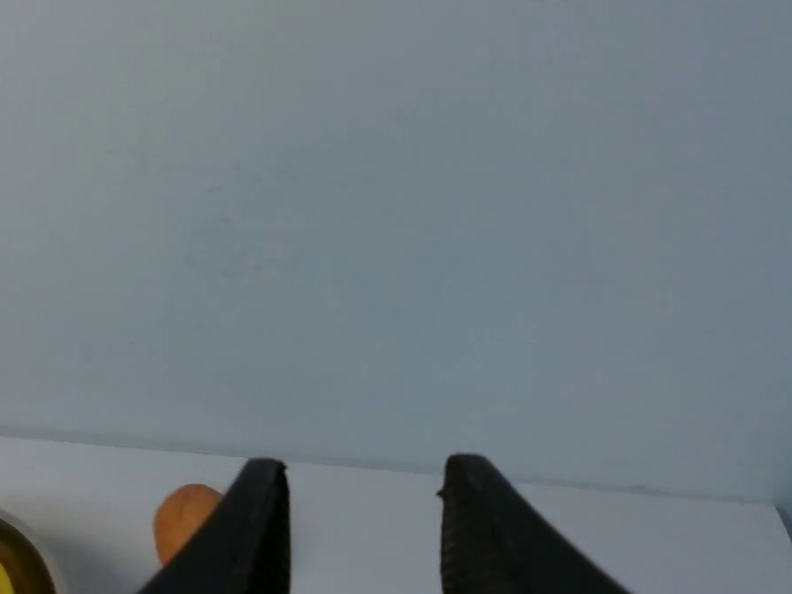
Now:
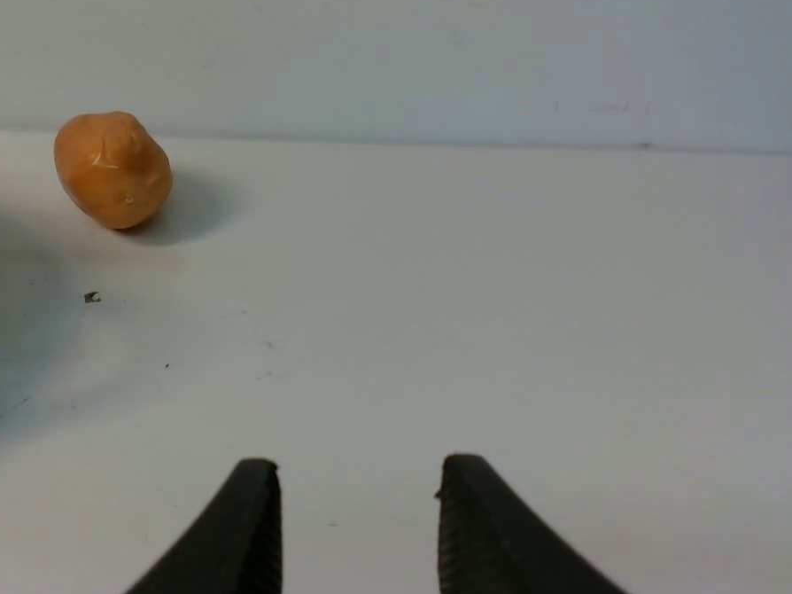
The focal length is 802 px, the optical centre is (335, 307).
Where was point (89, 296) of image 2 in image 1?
out of view
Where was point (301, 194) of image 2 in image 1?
[352, 547]
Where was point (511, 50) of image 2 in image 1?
[528, 430]
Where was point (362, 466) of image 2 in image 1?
out of view
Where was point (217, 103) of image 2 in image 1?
[285, 441]
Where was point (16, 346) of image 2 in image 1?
out of view
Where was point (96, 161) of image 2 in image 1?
hidden
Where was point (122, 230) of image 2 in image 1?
hidden
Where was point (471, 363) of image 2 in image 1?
out of view
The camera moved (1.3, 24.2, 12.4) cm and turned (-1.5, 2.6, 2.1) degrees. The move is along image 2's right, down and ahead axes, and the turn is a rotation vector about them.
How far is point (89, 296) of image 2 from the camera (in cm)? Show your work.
In image 1: out of view, so can't triangulate
Depth ≈ 42.2 cm
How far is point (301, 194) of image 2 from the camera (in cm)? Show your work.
In image 1: (352, 547)
Lens distortion: small
With the camera's turn undone = (352, 547) rotated by (1.5, -2.6, -2.1) degrees = (324, 524)
Parallax in y = 524 - 194 = 330 px
Pixels from centre = 524 - 307 = 217 px
Depth = (focal length × move down - pixels from centre × move ahead) / parallax = (802 × 24.2 - 217 × 12.4) / 330 = (19408.4 - 2690.8) / 330 = 16717.6 / 330 = 50.7 cm
